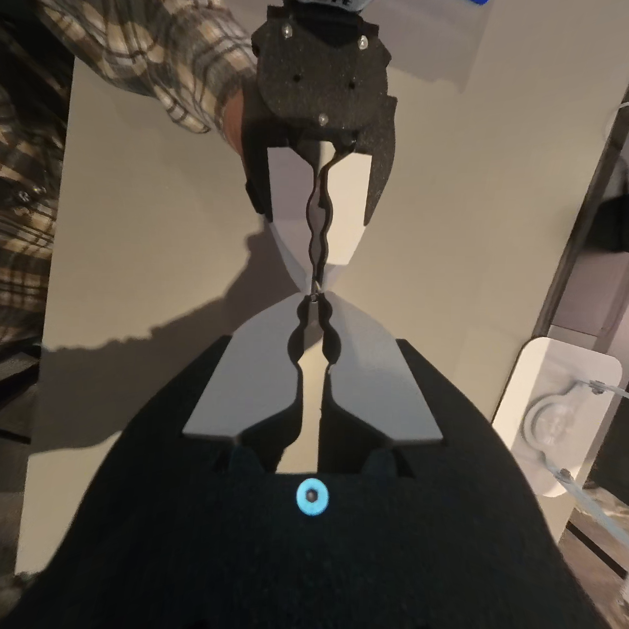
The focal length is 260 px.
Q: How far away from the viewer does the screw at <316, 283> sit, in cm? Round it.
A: From the viewpoint of this photo, the screw at <316, 283> is 18cm away.
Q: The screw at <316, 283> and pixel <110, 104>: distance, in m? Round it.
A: The direct distance between the screw at <316, 283> and pixel <110, 104> works out to 0.29m.
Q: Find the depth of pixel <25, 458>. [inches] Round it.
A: The depth of pixel <25, 458> is 14in.
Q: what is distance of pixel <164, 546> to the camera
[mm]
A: Pixel <164, 546> appears at a camera distance of 43mm.
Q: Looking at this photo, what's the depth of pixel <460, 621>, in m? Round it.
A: The distance from the camera to pixel <460, 621> is 0.04m.
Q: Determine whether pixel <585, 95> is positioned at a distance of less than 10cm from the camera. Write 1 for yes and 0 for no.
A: 0
